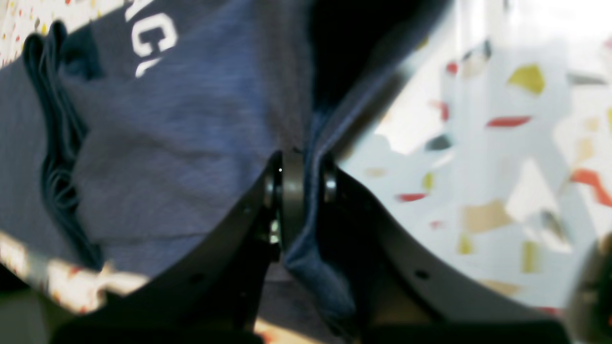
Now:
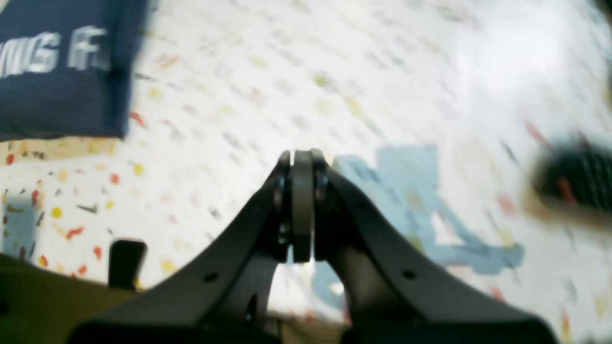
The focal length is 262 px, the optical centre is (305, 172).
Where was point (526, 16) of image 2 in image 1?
out of view
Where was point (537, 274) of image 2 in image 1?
out of view
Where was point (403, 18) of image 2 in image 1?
out of view
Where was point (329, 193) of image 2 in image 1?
on the gripper
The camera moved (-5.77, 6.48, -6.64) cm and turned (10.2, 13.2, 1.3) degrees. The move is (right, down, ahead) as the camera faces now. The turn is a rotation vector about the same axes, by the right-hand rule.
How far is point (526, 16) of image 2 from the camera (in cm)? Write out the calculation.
In image 1: out of view, so can't triangulate
Estimated depth ≈ 21.0 cm
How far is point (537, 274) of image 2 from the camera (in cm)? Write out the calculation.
In image 1: out of view, so can't triangulate
Estimated depth ≈ 17.9 cm
